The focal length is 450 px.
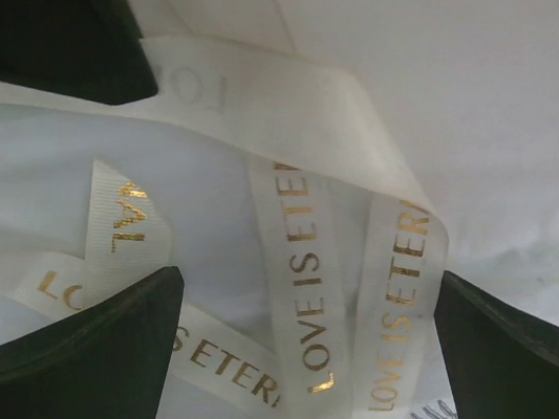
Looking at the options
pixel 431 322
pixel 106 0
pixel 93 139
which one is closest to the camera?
pixel 106 0

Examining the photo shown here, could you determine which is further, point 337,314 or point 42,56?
point 337,314

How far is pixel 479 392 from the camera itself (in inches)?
4.10

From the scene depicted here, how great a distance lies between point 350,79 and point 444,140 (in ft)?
0.121

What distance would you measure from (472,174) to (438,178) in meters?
0.012

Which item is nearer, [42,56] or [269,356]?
[42,56]

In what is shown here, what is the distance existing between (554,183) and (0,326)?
189 mm

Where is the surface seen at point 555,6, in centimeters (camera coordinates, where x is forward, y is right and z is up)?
(13.1, 8.4, 6.2)

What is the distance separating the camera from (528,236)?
15.7 cm

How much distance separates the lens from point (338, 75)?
0.433ft

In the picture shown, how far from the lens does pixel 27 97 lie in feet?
0.404

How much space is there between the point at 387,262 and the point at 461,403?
47 millimetres

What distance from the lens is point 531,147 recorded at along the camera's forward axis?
14.6 centimetres

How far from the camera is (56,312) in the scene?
0.144 meters

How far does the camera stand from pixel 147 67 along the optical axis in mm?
106

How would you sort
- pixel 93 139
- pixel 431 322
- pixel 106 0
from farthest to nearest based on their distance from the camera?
1. pixel 431 322
2. pixel 93 139
3. pixel 106 0

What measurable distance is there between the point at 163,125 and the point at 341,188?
0.178ft

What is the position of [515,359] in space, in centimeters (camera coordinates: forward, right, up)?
(8.6, 4.8, -3.0)

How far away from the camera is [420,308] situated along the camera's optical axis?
15.1 centimetres

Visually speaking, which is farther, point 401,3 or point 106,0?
point 401,3

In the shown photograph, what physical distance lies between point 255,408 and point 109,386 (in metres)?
0.077

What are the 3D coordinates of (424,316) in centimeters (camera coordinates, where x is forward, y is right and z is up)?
(15.3, 5.1, -3.7)

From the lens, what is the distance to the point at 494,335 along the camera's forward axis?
96mm
